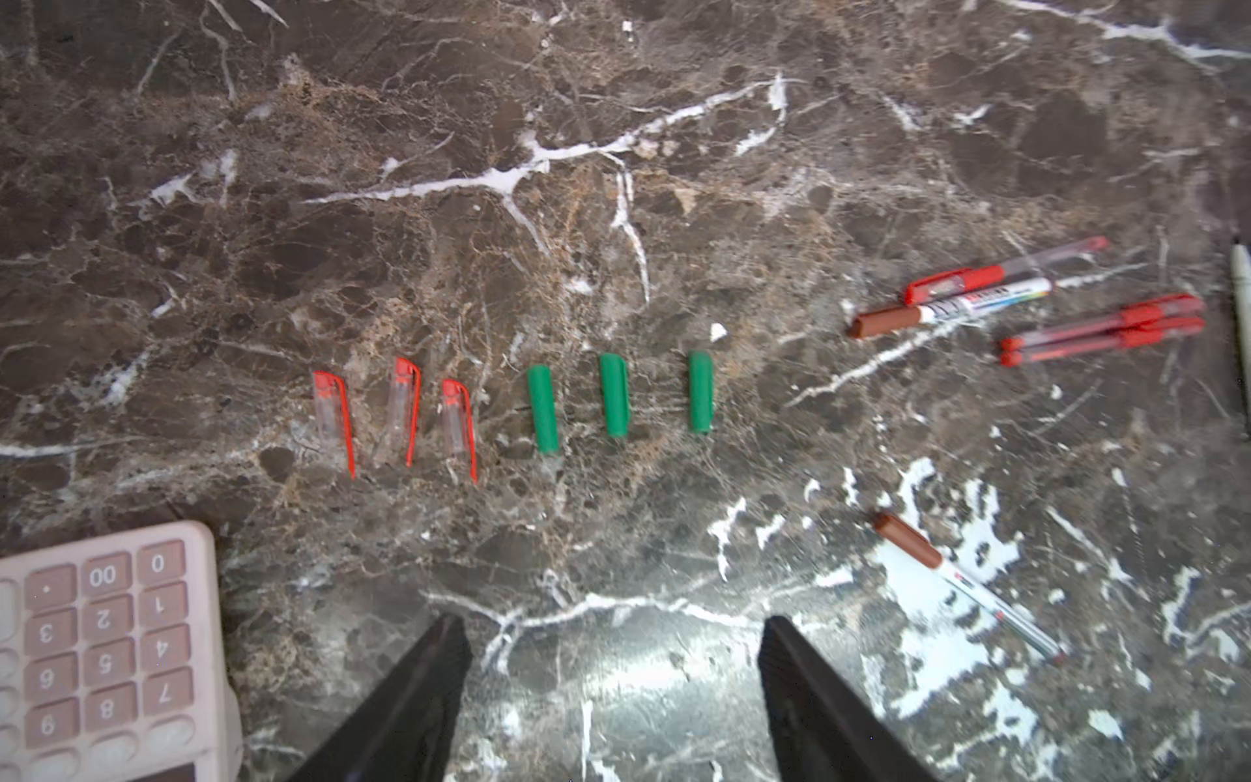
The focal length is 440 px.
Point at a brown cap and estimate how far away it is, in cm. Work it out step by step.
Pixel: (892, 318)
Edges: (850, 328), (921, 314)
Span in the image = √((921 − 850)² + (328 − 314)²) = 72 px
True span ≈ 4.5 cm
Distance from the camera = focal length × true span ÷ span in the image = 440 × 4.5 ÷ 72 = 27.5 cm
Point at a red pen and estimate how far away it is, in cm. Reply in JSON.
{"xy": [949, 283], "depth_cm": 26.6}
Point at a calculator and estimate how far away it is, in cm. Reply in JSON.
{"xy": [119, 707], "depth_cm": 18.5}
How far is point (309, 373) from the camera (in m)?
0.22
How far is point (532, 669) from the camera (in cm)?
23.0
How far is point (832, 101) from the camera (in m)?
0.27
